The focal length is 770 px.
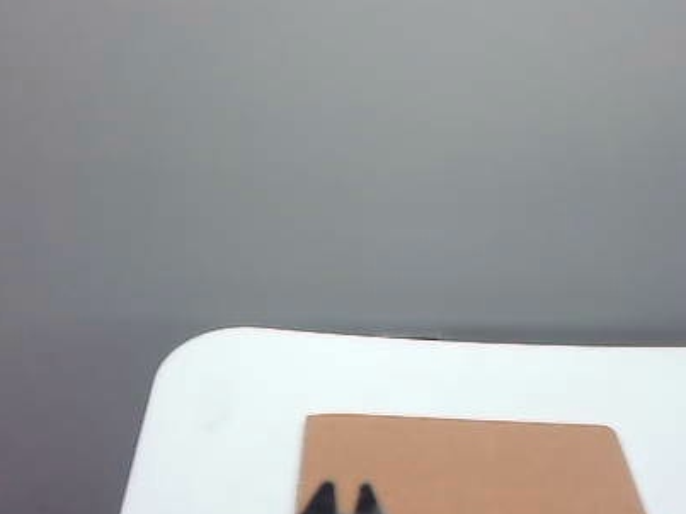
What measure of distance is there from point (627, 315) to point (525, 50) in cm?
38.6

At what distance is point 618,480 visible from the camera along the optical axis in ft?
1.380

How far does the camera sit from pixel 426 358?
19.97 inches

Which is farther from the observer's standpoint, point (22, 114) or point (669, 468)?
point (22, 114)

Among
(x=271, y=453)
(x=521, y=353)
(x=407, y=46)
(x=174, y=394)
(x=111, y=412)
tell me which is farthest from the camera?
(x=111, y=412)

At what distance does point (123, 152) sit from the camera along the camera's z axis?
822 millimetres

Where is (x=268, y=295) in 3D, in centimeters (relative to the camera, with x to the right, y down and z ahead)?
(-8.7, 4.5, 92.9)

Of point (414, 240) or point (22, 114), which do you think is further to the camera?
point (414, 240)

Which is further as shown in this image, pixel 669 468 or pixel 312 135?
pixel 312 135

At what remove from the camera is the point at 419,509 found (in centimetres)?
40.2

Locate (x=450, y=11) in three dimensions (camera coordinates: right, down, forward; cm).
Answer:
(10.5, -24.2, 74.1)

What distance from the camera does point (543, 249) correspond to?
899 mm

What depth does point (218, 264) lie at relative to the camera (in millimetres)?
904

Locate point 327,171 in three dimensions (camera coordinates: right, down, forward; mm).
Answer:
(-17, -93, 838)

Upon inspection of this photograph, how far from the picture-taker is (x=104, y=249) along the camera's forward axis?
889mm

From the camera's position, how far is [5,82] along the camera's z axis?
0.778 metres

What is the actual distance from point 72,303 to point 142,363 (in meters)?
0.114

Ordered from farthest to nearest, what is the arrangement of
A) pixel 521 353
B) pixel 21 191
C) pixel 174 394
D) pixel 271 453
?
pixel 21 191 > pixel 521 353 > pixel 174 394 > pixel 271 453

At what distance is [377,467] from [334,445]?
0.028 meters

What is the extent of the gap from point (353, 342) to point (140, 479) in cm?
15.8

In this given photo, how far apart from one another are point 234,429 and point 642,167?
0.589 metres

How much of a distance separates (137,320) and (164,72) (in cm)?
31.6

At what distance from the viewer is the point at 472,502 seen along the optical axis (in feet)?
1.333
